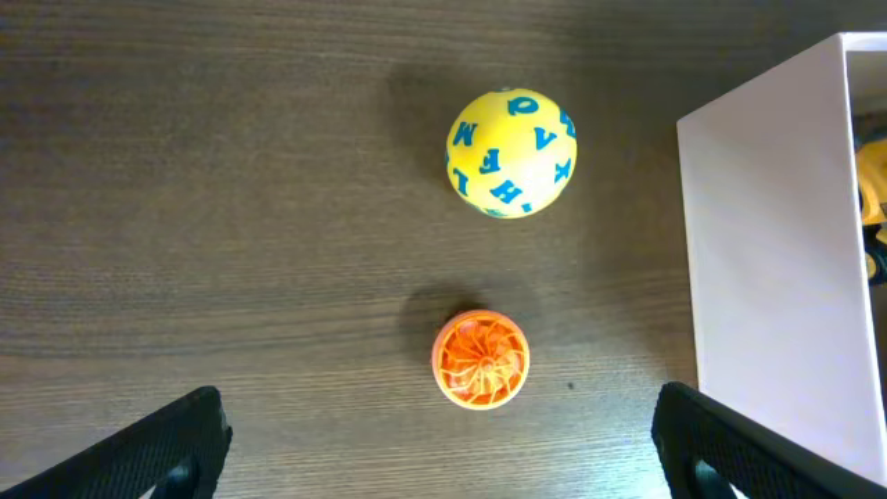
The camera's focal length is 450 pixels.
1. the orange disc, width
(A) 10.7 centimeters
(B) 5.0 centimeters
B
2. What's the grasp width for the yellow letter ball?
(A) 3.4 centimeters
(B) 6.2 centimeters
B
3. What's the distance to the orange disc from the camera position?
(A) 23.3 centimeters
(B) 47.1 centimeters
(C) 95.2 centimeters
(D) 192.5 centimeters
A
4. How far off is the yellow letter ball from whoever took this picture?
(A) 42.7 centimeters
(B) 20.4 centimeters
B
